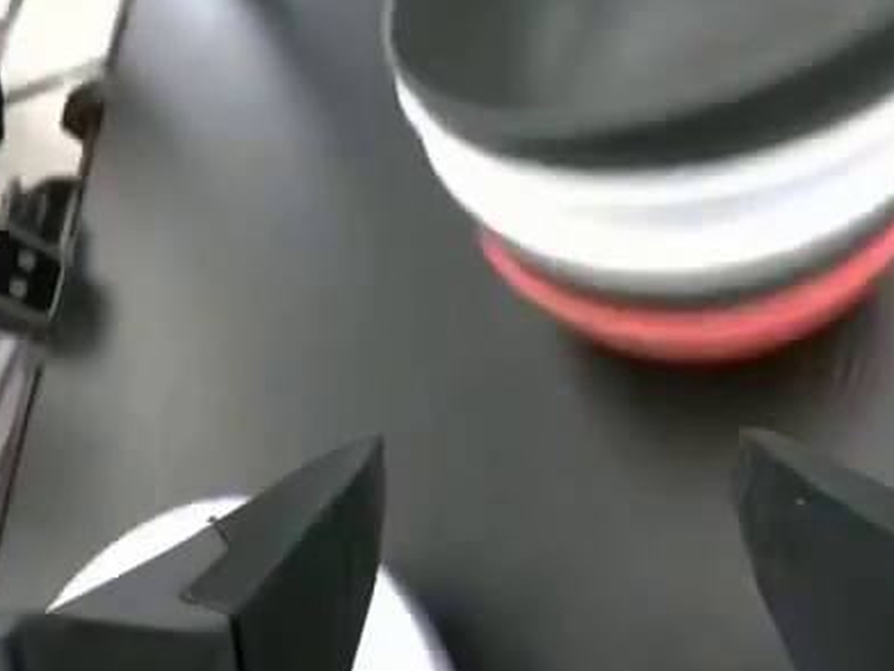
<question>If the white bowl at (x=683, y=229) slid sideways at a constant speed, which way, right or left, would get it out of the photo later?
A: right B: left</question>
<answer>B</answer>
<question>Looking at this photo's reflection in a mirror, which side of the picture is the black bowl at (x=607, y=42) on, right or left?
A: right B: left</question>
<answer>B</answer>
